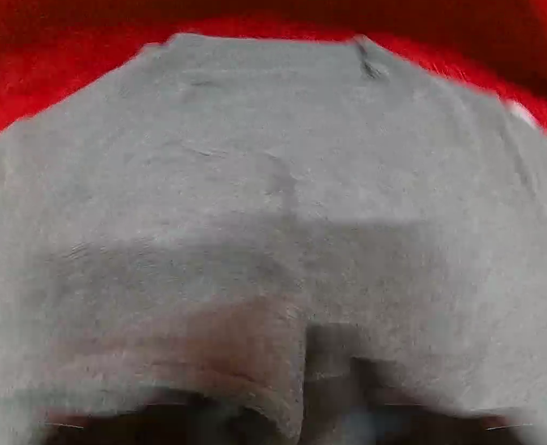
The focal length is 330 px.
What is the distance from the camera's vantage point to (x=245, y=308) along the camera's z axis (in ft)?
0.46

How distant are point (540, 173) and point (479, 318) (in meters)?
0.14

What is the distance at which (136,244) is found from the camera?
0.15m

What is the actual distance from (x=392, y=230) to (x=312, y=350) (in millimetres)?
74

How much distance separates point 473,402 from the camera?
133 millimetres

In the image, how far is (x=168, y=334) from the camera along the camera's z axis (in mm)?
134

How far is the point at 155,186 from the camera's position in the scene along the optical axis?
163 mm

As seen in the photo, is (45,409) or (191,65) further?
(191,65)

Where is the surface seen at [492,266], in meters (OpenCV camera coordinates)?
(0.129, 0.024, 0.164)

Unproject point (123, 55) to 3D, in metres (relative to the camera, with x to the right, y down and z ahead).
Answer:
(-0.095, -0.107, 0.177)

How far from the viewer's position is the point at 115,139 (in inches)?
6.98

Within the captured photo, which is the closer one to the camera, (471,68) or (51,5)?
(51,5)

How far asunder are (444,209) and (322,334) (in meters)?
0.10

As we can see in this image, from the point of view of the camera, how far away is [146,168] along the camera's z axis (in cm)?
16.7

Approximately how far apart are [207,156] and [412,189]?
113mm

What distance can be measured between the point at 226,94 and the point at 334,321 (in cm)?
13.9

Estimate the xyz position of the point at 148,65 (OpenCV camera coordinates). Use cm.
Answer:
(-7.7, -9.7, 17.8)

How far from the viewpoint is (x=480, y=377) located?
0.457 ft

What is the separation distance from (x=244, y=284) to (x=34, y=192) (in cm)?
14.2

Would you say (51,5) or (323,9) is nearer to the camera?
(51,5)

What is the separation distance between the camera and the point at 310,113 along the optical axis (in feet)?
0.60
